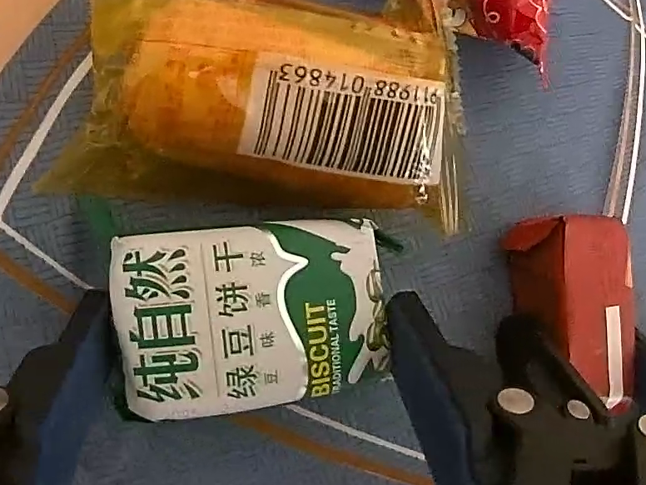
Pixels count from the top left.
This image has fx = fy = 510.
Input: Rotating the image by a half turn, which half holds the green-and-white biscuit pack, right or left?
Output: right
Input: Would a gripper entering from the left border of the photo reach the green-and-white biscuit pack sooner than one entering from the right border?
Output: yes
